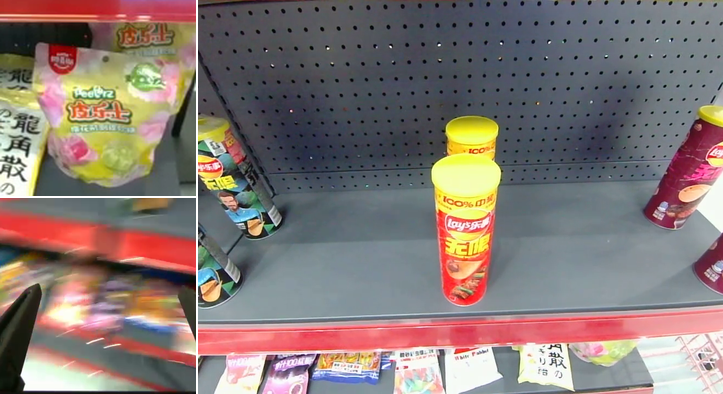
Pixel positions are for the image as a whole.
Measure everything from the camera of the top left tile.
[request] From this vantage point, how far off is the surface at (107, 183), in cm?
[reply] about 61.1 cm
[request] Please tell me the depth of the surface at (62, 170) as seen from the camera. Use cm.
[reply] about 62.4 cm
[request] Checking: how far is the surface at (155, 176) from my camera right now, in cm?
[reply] about 62.9 cm
